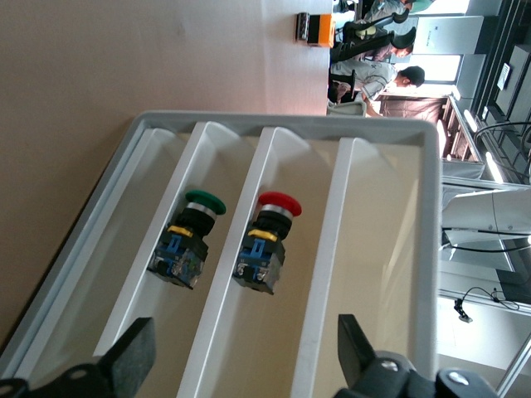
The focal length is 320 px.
how far away is the red-capped button at (265, 245) from the camera in this shot
24.4 cm
how far away is the green-capped button at (189, 249) from the camera in this shot
24.9 cm
How much do the fingers need to go left or right to get in line with the green-capped button at (189, 249)?
left: 5.1 cm
What horizontal-and-vertical displacement aligns the gripper with the red-capped button at (265, 245)?
right: 0.9 cm, up: 2.2 cm
In camera terms, does the TCP go up or down to point at the green-capped button at (189, 249)?
up
